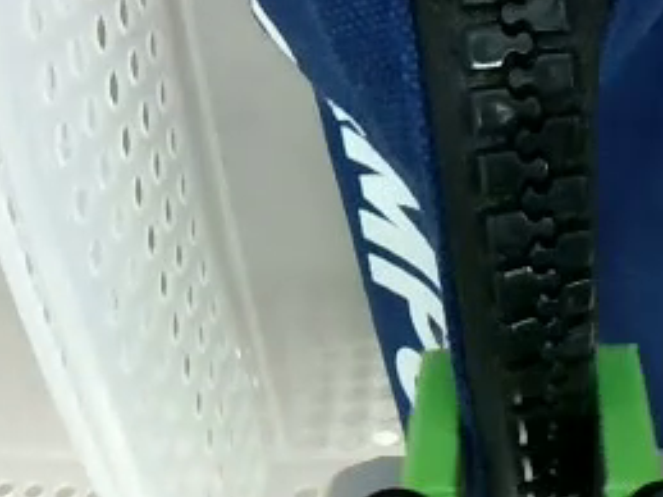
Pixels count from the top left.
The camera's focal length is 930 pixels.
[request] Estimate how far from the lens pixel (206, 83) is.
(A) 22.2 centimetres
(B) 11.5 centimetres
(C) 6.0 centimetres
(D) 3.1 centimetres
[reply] (A)
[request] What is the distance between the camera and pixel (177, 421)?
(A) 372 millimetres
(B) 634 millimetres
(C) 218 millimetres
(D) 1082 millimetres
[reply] (C)
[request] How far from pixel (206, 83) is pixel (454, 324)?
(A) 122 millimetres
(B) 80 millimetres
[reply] (A)
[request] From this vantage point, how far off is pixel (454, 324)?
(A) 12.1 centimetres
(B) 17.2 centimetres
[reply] (A)
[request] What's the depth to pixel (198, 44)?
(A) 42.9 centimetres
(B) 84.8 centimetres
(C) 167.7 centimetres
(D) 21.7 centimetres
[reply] (D)
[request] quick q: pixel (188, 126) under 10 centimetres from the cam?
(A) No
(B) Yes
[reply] (A)
